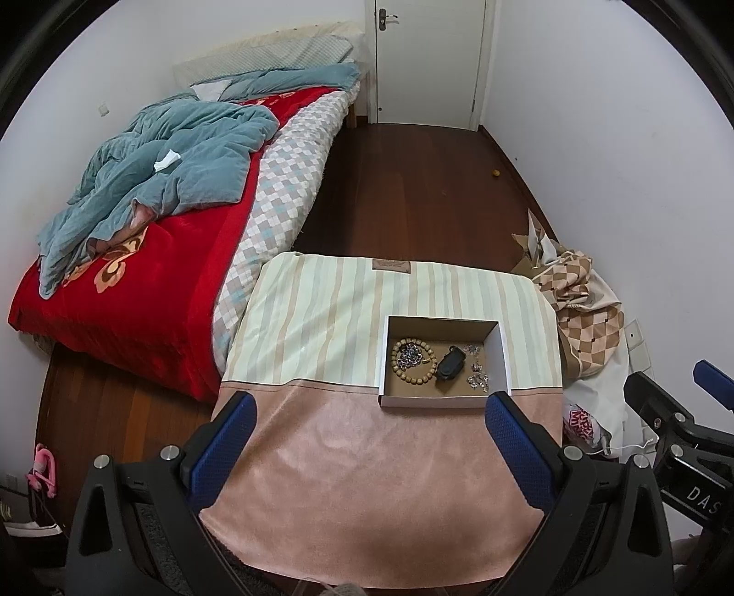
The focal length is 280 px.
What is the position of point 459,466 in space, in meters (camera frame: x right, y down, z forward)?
(0.133, 0.227, 0.353)

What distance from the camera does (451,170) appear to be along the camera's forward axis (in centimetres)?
154.5

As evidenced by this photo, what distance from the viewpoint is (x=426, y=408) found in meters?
0.402

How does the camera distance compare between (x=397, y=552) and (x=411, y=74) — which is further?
(x=411, y=74)

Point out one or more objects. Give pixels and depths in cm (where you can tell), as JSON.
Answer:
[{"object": "cloth-covered table", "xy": [349, 457], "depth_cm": 36.6}, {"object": "white door", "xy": [429, 60]}, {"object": "shallow white cardboard box", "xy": [503, 354], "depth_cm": 36.9}, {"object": "wooden bead bracelet", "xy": [398, 367]}, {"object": "bed", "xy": [151, 283], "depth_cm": 46.6}]

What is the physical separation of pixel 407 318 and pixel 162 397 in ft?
3.226

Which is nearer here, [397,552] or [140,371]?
[397,552]

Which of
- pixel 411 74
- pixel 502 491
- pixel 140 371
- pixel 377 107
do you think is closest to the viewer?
pixel 502 491

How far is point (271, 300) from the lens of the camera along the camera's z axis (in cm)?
50.1

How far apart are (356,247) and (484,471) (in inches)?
40.13

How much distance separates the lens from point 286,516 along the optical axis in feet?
1.032

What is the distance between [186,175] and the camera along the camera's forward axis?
1.867ft

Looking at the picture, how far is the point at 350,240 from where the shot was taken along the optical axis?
1222 millimetres

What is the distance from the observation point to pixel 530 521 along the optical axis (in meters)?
0.289

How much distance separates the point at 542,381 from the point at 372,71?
225.9 cm

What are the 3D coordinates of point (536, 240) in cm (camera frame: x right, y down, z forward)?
(61.5, -25.8, 88.2)

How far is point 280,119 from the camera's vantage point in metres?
0.926

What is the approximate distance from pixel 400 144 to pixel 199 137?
143.5 centimetres
